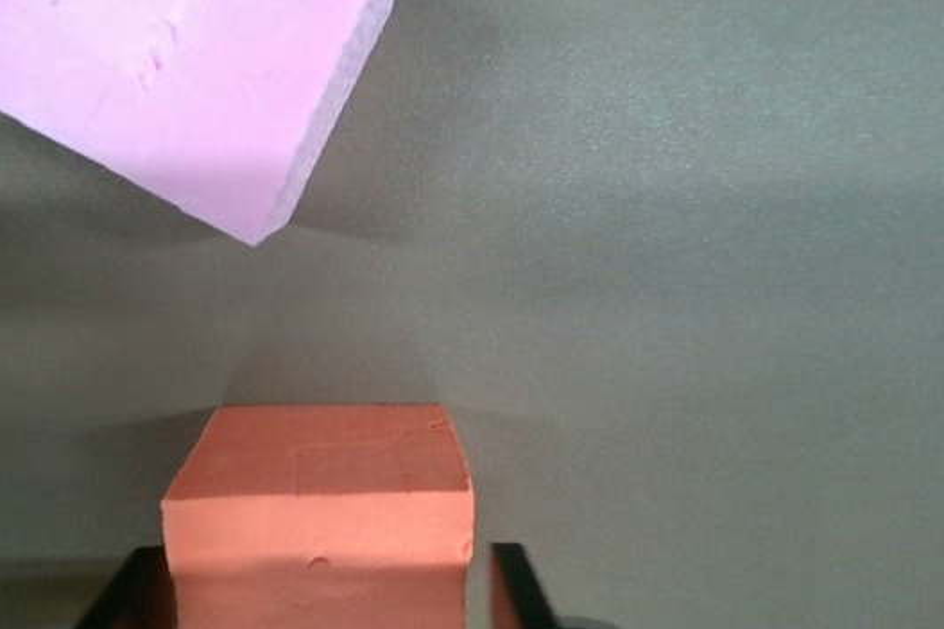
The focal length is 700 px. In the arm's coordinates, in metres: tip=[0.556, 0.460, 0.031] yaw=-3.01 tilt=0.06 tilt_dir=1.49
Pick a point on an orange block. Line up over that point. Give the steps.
Orange block: pixel (321, 520)
Where the gripper would land: (329, 568)
Gap right in the picture ≈ 0.000 m
Gap up in the picture ≈ 0.024 m
Picture right, in the arm's axes = (cos(yaw), sin(yaw)) = (cos(-3.01), sin(-3.01)) = (-0.991, -0.131)
Picture up, in the arm's axes = (-sin(yaw), cos(yaw)) = (0.131, -0.991)
Move = gap right × picture right + gap up × picture up = 0.000 × (-0.991, -0.131) + 0.024 × (0.131, -0.991) = (0.003, -0.024) m
Goal = tip + move = (0.556, 0.460) + (0.003, -0.024) = (0.559, 0.436) m
Distance to move = √(0.003² + (-0.024)²) = 0.024 m
Lined up already (within 0.02 m)? 0.024 ≥ 0.02, so no
